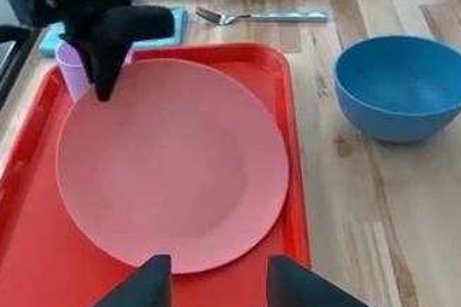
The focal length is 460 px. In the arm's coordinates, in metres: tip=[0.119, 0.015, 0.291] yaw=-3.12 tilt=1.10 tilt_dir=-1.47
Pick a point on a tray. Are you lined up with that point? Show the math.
Tray: at (36, 275)
Going straight down, the gripper lands: below the image
Offset right in the image ≈ -0.208 m
Offset up in the image ≈ 0.206 m
Image right, in the arm's axes = (cos(yaw), sin(yaw)) = (cos(-3.12), sin(-3.12)) = (-1.000, -0.022)
Image up, in the arm's axes = (-sin(yaw), cos(yaw)) = (0.022, -1.000)
Move = offset right · image right + offset up · image up = -0.208 · (-1.000, -0.022) + 0.206 · (0.022, -1.000) = (0.213, -0.201) m
New position = tip + move = (0.119, 0.015) + (0.213, -0.201) = (0.332, -0.186) m
Length of the move = √(0.213² + (-0.201)²) = 0.293 m
Lined up (within 0.02 m)? 0.293 ≥ 0.02, so no
